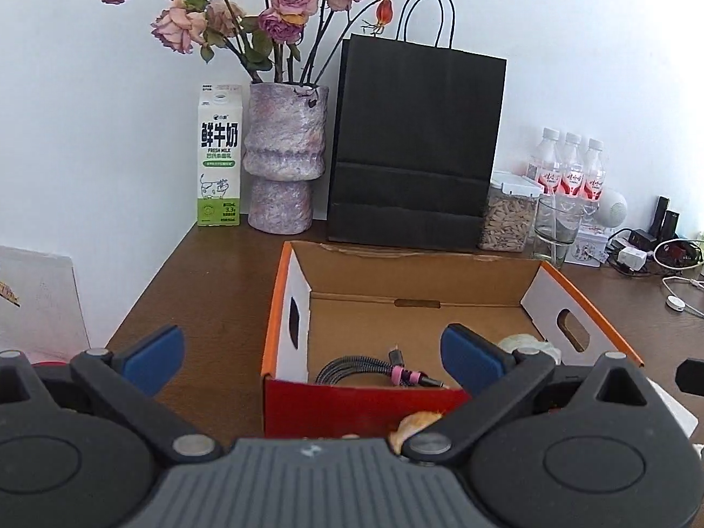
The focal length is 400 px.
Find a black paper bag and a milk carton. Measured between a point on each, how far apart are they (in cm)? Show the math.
Black paper bag: pixel (417, 126), depth ≈ 59.7 cm
Milk carton: pixel (218, 172), depth ≈ 64.1 cm
Offset across the image ≈ 32.1 cm
Depth offset = 64.1 - 59.7 = 4.4 cm
Straight-line distance = sqrt(offset across the image^2 + depth offset^2) = sqrt(32.1^2 + 4.4^2) = 32.4 cm
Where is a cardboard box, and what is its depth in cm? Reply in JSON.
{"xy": [338, 301], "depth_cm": 47.5}
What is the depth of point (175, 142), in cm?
71.9
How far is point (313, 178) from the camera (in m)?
0.64
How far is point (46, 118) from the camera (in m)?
0.70
